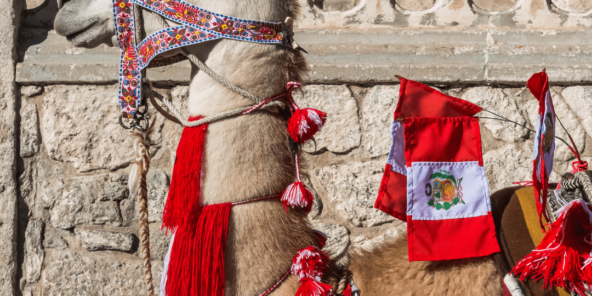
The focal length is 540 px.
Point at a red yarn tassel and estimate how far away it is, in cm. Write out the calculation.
Location: (186, 178)
Edges: (174, 231), (198, 117)
Size in pixels = √((198 − 174)² + (231 − 117)²) = 116 px
Physical size ≈ 15.9 cm
Depth = focal length × physical size / size in pixels = 540 × 15.9 / 116 = 74.0 cm
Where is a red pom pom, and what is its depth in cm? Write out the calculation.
Location: (305, 124)
Edges: (289, 134), (324, 112)
Size in pixels = √((324 − 289)² + (134 − 112)²) = 41 px
Physical size ≈ 5.9 cm
Depth = focal length × physical size / size in pixels = 540 × 5.9 / 41 = 77.7 cm
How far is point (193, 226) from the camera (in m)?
0.730
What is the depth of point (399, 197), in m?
0.778
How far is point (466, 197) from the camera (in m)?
0.763
